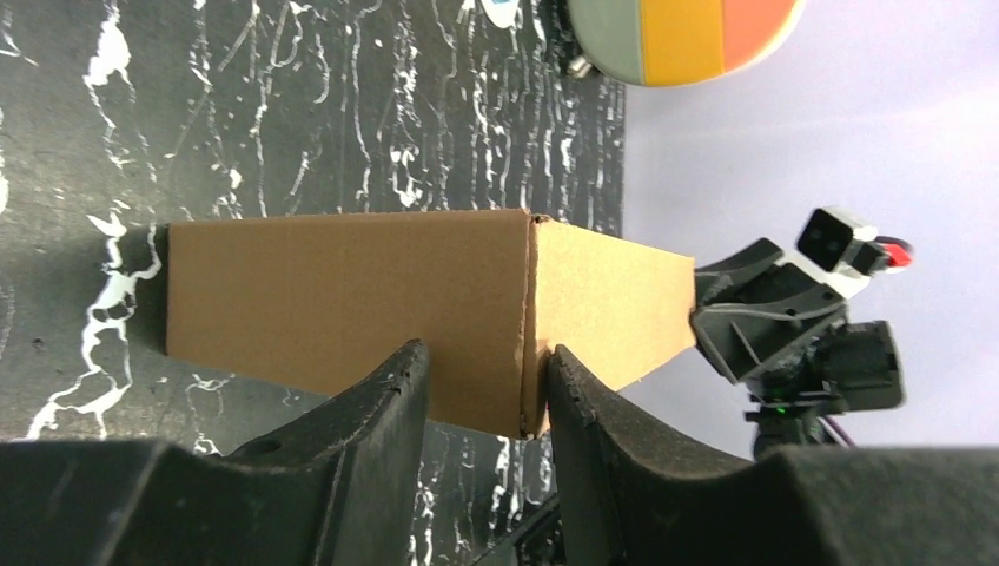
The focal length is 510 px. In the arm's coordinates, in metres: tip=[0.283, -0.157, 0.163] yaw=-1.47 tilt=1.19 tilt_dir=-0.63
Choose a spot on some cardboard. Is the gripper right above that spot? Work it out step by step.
Cardboard: at (306, 291)
Where the gripper would land: (179, 305)
Error right in the picture ~ -0.010 m (measured in the arm's xy plane; from this camera angle, the point appears right of the landing spot)
Error up in the picture ~ 0.013 m
Picture right, in the arm's axes = (cos(yaw), sin(yaw)) = (cos(-1.47), sin(-1.47)) = (0.101, -0.995)
Picture up, in the arm's axes = (-sin(yaw), cos(yaw)) = (0.995, 0.101)
Move = error right * picture right + error up * picture up = -0.010 * (0.101, -0.995) + 0.013 * (0.995, 0.101) = (0.012, 0.011) m
Goal = tip + move = (0.283, -0.157) + (0.012, 0.011) = (0.295, -0.146) m
Distance to move = sqrt(0.012**2 + 0.011**2) = 0.016 m
Lined up (within 0.02 m)? 0.016 < 0.02, so yes
